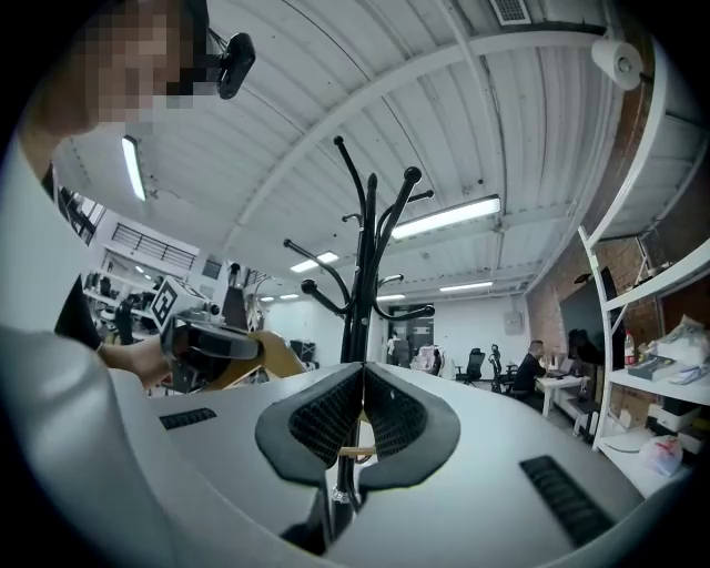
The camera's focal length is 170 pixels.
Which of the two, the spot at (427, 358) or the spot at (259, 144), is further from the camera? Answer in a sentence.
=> The spot at (427, 358) is the more distant one.
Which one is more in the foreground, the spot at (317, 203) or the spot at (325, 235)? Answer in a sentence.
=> The spot at (317, 203) is closer to the camera.
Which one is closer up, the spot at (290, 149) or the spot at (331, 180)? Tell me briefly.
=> Closer: the spot at (290, 149)
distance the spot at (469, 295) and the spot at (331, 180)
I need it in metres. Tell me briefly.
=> 4.8 m or so.
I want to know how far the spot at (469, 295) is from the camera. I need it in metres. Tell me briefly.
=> 4.5 m from the camera.
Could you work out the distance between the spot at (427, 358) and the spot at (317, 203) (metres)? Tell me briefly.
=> About 3.3 m apart.
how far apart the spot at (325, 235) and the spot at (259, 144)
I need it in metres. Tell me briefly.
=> Around 1.7 m, point to point.
